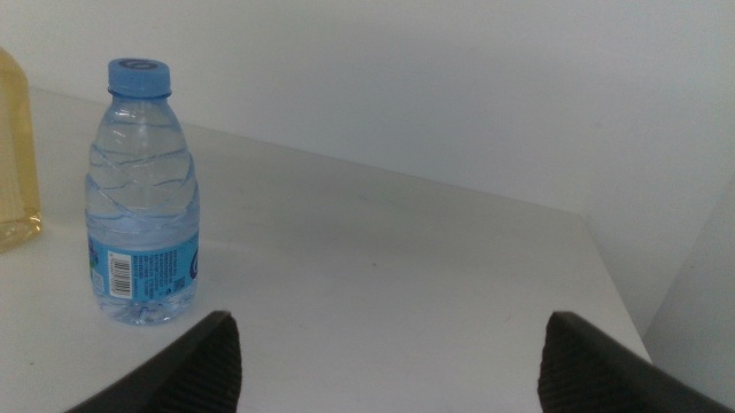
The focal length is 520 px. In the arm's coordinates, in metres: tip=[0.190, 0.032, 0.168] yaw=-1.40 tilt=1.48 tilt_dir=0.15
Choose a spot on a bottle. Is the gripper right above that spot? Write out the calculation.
Bottle: at (141, 179)
Going straight down, the gripper lands: below the picture
Offset right in the picture ≈ -0.128 m
Offset up in the picture ≈ 0.186 m
Picture right, in the arm's axes = (cos(yaw), sin(yaw)) = (cos(-1.40), sin(-1.40)) = (0.170, -0.985)
Picture up, in the arm's axes = (-sin(yaw), cos(yaw)) = (0.985, 0.170)
Move = offset right × picture right + offset up × picture up = -0.128 × (0.170, -0.985) + 0.186 × (0.985, 0.170) = (0.161, 0.158) m
Goal = tip + move = (0.190, 0.032) + (0.161, 0.158) = (0.351, 0.190) m
Length of the move = √(0.161² + 0.158²) = 0.226 m
Lined up (within 0.02 m)? 0.226 ≥ 0.02, so no
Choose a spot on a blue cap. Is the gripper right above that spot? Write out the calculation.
Blue cap: at (139, 75)
Going straight down, the gripper lands: below the picture
Offset right in the picture ≈ -0.132 m
Offset up in the picture ≈ 0.192 m
Picture right, in the arm's axes = (cos(yaw), sin(yaw)) = (cos(-1.40), sin(-1.40)) = (0.170, -0.985)
Picture up, in the arm's axes = (-sin(yaw), cos(yaw)) = (0.985, 0.170)
Move = offset right × picture right + offset up × picture up = -0.132 × (0.170, -0.985) + 0.192 × (0.985, 0.170) = (0.167, 0.163) m
Goal = tip + move = (0.190, 0.032) + (0.167, 0.163) = (0.357, 0.195) m
Length of the move = √(0.167² + 0.163²) = 0.233 m
Lined up (within 0.02 m)? 0.233 ≥ 0.02, so no
